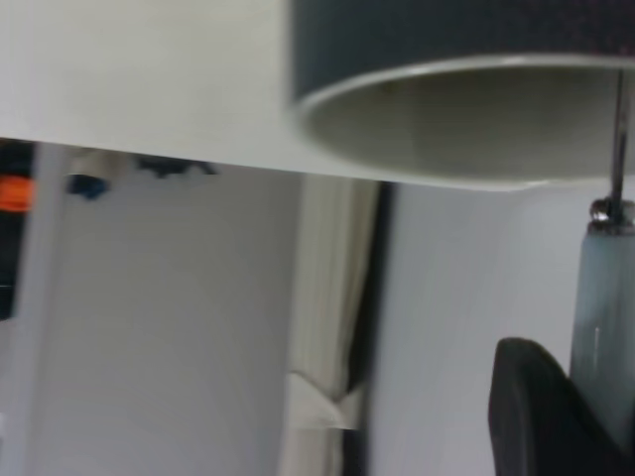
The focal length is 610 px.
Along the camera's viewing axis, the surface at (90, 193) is one hundred twenty-seven centimetres out.
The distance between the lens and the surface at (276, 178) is one hundred thirty-six centimetres.
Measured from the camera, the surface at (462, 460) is seventy-one centimetres away.
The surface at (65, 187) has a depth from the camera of one hundred twenty-four centimetres.
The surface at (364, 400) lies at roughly one hundred eleven centimetres from the camera.
